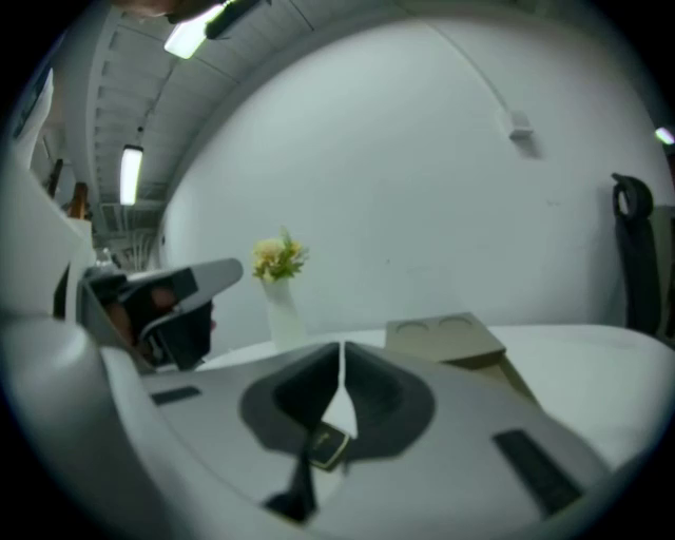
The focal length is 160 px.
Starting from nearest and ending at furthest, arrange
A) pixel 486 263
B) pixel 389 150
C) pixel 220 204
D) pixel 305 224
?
pixel 486 263, pixel 389 150, pixel 305 224, pixel 220 204

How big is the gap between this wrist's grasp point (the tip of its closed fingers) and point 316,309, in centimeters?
52.1

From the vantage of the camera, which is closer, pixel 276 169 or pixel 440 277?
pixel 440 277

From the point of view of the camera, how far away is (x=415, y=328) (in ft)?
1.195

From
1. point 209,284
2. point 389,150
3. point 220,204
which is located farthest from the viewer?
point 220,204

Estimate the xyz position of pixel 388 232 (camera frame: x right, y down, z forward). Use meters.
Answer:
(0.146, -0.101, 0.469)

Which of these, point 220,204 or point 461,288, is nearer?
point 461,288

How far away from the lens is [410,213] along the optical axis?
1.428ft

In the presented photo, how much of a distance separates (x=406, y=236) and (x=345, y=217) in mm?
208

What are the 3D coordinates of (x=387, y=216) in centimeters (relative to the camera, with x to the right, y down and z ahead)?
(14.3, -15.0, 46.4)

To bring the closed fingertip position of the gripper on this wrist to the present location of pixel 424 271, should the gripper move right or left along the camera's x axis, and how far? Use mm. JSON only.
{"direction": "right", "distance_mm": 255}

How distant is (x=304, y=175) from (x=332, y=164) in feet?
0.412

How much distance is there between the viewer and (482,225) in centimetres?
35.5

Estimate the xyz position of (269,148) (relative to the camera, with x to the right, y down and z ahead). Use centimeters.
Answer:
(-34.4, -56.3, 61.9)

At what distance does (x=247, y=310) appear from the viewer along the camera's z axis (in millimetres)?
746

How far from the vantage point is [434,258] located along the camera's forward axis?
425 mm

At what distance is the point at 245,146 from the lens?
69.0 centimetres

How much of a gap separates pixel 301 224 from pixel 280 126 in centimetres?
52.4

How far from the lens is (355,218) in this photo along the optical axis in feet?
1.654

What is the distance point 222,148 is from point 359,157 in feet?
3.449

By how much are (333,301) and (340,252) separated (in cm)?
18.0

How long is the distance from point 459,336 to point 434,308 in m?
0.163

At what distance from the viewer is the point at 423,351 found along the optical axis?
270mm

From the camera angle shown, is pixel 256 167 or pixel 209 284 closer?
pixel 209 284

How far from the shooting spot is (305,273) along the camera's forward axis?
2.003 feet

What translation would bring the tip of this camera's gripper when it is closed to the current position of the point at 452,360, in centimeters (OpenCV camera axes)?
(20.8, 11.7, 11.8)

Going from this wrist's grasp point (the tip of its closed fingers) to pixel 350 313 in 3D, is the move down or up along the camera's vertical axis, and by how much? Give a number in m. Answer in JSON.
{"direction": "down", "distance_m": 0.119}
